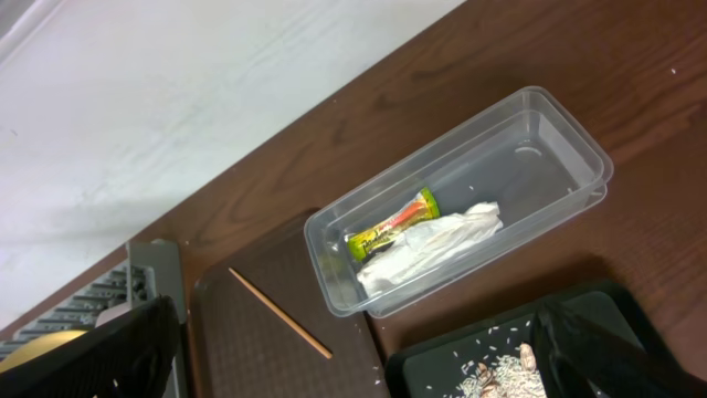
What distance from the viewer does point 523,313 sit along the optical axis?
1.310 ft

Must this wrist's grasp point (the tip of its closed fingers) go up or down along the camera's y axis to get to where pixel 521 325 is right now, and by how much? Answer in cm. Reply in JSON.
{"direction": "down", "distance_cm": 10.8}

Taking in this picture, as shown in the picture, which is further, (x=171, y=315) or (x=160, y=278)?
(x=160, y=278)

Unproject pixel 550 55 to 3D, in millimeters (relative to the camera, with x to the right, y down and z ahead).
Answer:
(276, -195, 489)

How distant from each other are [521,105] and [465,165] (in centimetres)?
10.0

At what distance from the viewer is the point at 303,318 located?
52.6 cm

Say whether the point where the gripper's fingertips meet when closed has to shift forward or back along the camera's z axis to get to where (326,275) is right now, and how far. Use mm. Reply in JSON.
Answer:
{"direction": "forward", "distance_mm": 335}

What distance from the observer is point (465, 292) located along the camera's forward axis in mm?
439

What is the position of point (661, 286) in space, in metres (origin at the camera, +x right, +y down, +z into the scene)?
(0.314, 0.090, 0.359)

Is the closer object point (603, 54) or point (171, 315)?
point (171, 315)

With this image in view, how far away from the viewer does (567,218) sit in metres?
0.41

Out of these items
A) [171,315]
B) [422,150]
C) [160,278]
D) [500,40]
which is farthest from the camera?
[160,278]

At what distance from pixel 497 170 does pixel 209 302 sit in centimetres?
50.8

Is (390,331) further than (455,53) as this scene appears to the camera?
No

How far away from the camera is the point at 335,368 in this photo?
18.94 inches

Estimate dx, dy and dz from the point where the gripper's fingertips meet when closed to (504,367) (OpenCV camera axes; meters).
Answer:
(0.170, 0.152, 0.297)

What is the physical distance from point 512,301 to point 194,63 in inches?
20.59

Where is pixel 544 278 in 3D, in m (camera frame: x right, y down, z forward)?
(0.221, 0.092, 0.407)

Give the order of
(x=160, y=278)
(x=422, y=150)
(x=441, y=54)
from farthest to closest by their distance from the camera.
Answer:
(x=160, y=278) → (x=441, y=54) → (x=422, y=150)

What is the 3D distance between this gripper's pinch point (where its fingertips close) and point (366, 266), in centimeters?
38.3

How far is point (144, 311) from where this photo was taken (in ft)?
0.28

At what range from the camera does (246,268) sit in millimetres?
602

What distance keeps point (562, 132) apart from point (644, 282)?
17.6cm

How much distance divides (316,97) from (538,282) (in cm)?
45.2

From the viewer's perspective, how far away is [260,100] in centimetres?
59.9

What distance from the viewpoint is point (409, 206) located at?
0.49 metres
